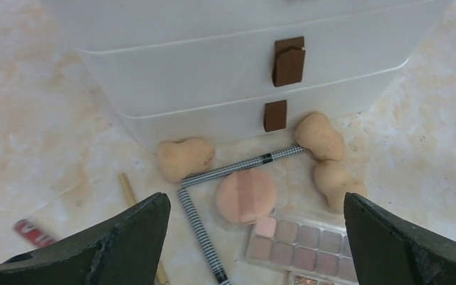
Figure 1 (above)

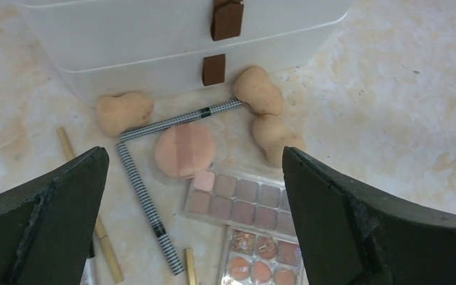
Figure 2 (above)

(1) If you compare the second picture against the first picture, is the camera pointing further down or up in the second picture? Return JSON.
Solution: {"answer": "down"}
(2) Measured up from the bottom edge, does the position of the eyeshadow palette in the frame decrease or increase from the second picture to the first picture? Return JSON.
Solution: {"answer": "decrease"}
